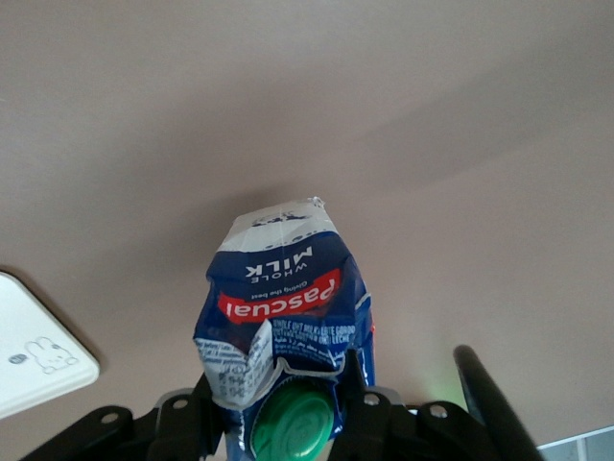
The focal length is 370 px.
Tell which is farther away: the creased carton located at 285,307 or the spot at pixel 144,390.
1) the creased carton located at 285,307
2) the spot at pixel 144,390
2)
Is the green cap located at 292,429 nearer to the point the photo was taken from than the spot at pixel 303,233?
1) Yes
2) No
1)
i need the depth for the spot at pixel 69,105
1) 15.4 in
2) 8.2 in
1)
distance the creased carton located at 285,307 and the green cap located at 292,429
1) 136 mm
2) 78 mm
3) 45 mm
3)
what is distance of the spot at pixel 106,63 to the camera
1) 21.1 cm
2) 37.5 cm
2)
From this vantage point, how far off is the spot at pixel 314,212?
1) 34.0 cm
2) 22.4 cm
2)
